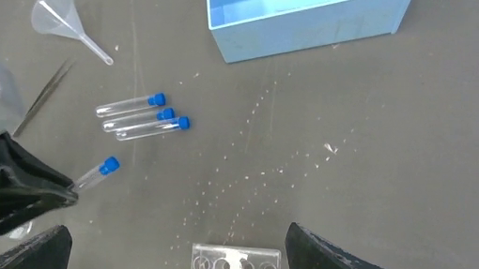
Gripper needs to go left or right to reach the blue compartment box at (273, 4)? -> right
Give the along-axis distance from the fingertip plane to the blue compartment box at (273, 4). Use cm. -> 31.4
